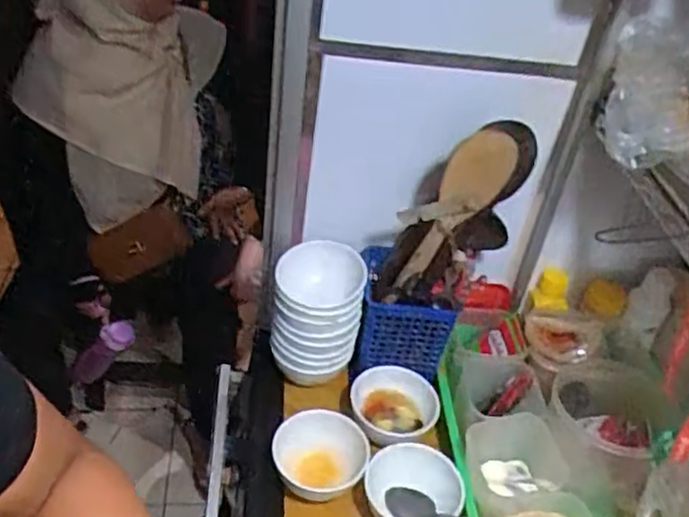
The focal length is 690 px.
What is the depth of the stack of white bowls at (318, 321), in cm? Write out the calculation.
Endpoints: (323, 239), (313, 385)
Physical size ≈ 15.9 cm
Apparent size = √((323 - 313)² + (385 - 239)²) = 146 px
Distance from the camera = focal length × physical size / apparent size = 690 × 15.9 / 146 = 75.1 cm
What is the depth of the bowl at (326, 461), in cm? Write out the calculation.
Endpoints: (271, 453), (370, 453)
Physical size ≈ 9.9 cm
Apparent size = 370 - 271 = 99 px
Distance from the camera = focal length × physical size / apparent size = 690 × 9.9 / 99 = 69.0 cm
